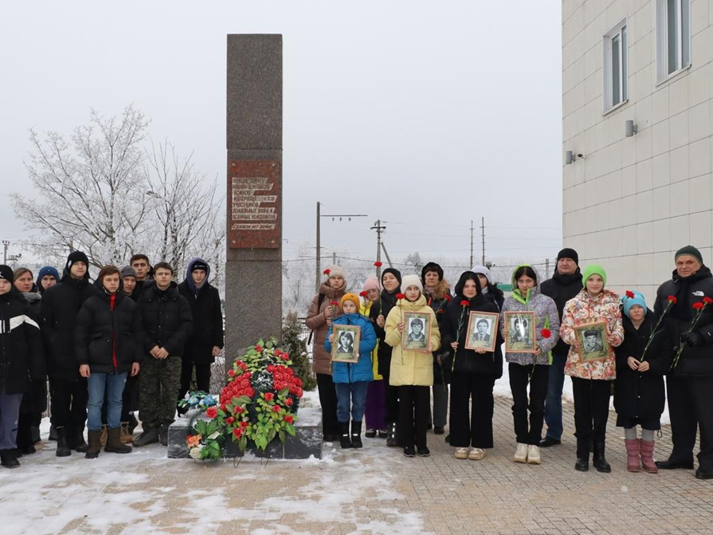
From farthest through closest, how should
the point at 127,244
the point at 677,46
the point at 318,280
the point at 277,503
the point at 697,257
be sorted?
the point at 318,280
the point at 127,244
the point at 677,46
the point at 697,257
the point at 277,503

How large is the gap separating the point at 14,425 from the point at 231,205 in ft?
10.6

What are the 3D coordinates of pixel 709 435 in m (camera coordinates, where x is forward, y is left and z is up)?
(5.57, -3.05, -1.45)

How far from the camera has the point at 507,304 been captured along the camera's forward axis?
6.30 m

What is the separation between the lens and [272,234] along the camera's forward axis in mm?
7569

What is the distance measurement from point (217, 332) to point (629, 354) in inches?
168

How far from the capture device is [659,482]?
17.8 feet

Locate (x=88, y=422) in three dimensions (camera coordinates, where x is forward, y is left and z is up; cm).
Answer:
(616, 258, -150)

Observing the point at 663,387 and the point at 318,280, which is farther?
the point at 318,280

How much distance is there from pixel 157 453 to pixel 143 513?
6.08 feet

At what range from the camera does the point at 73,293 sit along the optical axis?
641 centimetres

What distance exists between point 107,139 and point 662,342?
14.8 meters

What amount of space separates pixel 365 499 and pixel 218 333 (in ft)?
9.93

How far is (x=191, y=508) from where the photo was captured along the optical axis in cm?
466

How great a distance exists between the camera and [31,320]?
6052 millimetres

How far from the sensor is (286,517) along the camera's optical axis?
176 inches

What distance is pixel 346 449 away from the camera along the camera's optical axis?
257 inches

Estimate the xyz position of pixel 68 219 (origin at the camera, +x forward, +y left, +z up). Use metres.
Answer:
(16.35, 7.37, 1.22)

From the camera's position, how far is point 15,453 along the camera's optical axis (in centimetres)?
598

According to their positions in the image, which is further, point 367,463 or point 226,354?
point 226,354

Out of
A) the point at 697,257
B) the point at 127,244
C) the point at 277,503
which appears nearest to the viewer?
the point at 277,503

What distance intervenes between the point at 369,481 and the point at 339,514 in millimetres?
846

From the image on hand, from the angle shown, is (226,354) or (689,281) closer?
(689,281)
